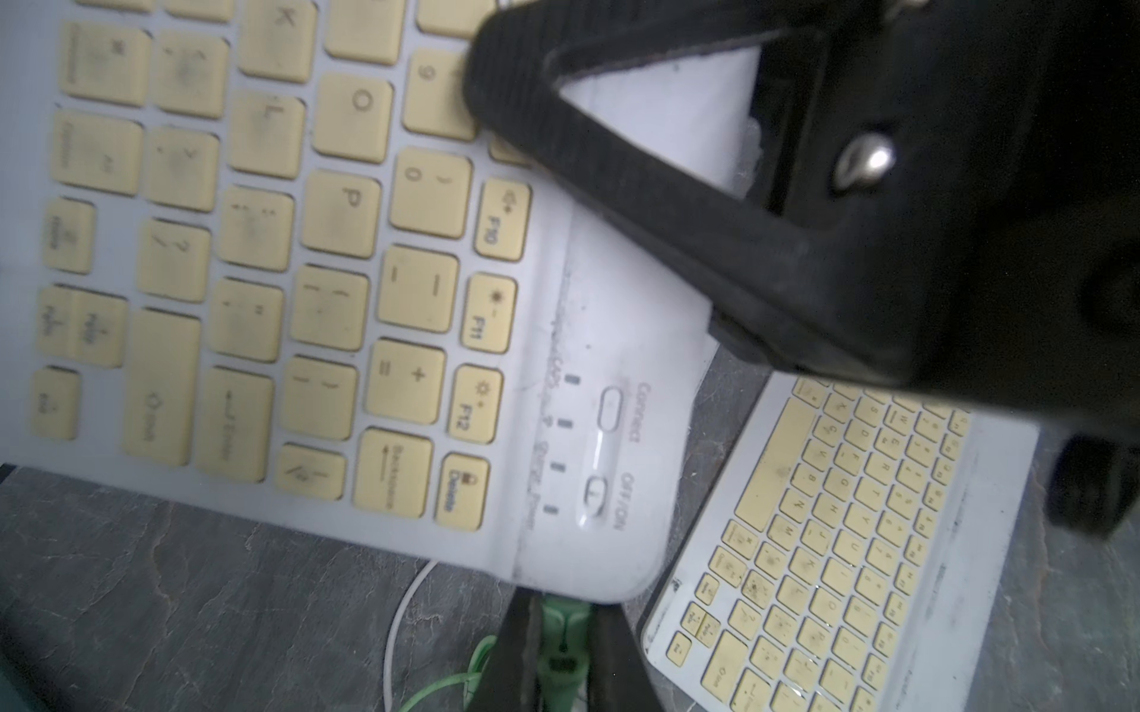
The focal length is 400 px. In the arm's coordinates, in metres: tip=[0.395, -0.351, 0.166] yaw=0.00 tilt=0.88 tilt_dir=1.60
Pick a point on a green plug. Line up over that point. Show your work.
Green plug: pixel (562, 647)
Spot straight below the gripper: (567, 585)
Error right in the picture ≈ 0.000 m
Error up in the picture ≈ -0.009 m
Picture right, in the arm's axes = (cos(yaw), sin(yaw)) = (cos(0.00), sin(0.00)) = (1.000, 0.000)
Picture up, in the arm's axes = (-sin(yaw), cos(yaw)) = (0.000, 1.000)
Move = error right × picture right + error up × picture up = 0.000 × (1.000, 0.000) + (-0.009) × (0.000, 1.000) = (0.000, -0.009) m
Goal = tip + move = (0.395, -0.351) + (0.000, -0.009) = (0.395, -0.360) m
Distance to move = √(0.000² + (-0.009)²) = 0.009 m
Lined up already (within 0.02 m)? 0.009 < 0.02, so yes
